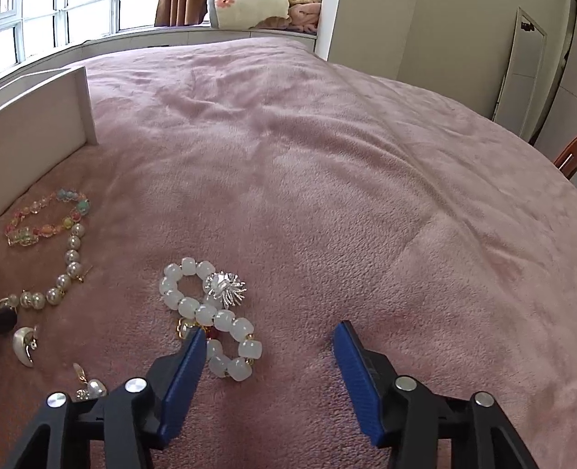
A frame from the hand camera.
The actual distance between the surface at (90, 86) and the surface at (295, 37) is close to 52.0 inches.
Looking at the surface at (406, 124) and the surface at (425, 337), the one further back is the surface at (406, 124).
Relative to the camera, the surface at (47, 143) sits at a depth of 8.0 inches.
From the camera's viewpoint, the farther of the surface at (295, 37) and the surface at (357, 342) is the surface at (295, 37).
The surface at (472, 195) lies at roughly 9.9 inches from the camera.
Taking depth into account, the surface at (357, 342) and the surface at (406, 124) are 14.3 inches apart.
